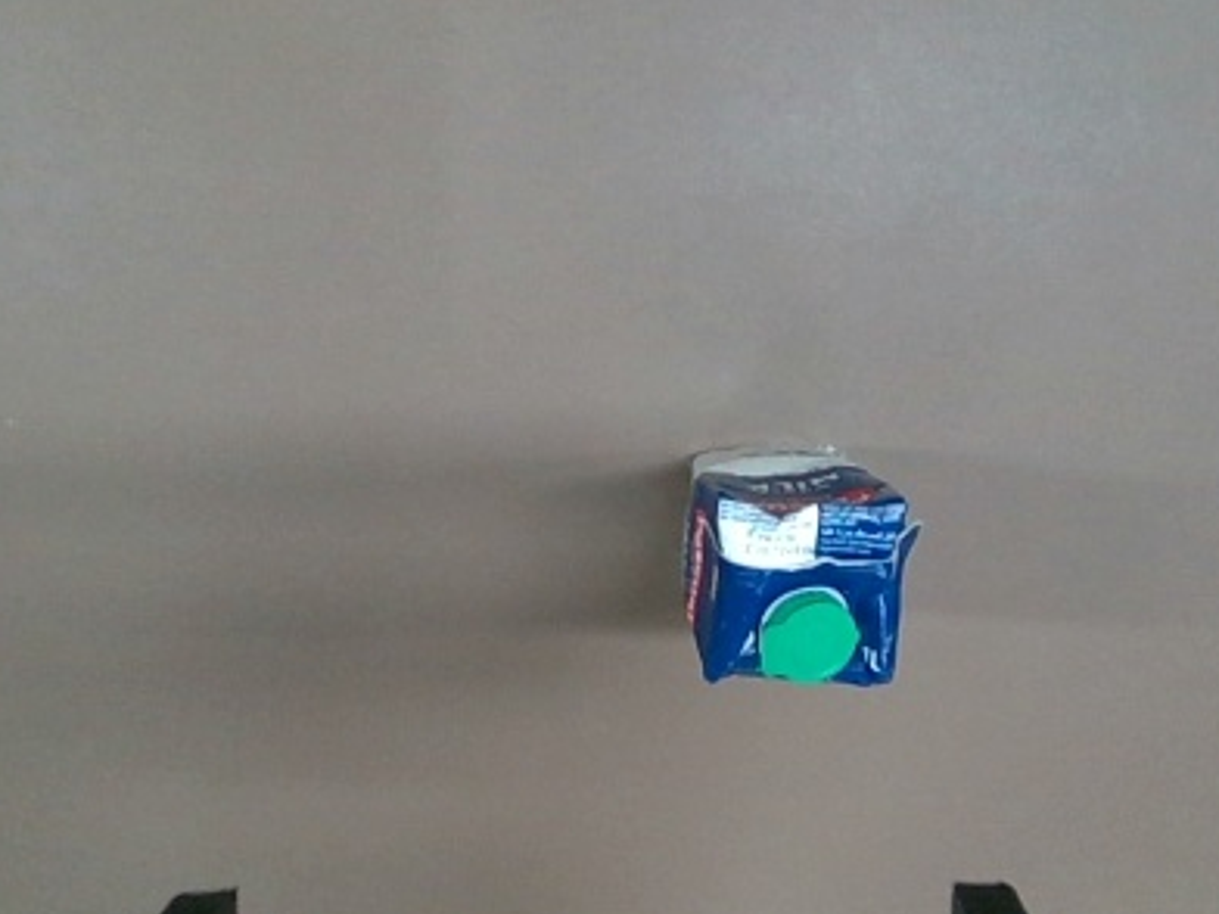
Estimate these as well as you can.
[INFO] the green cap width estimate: 3.5 cm.
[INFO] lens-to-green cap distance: 41.4 cm.
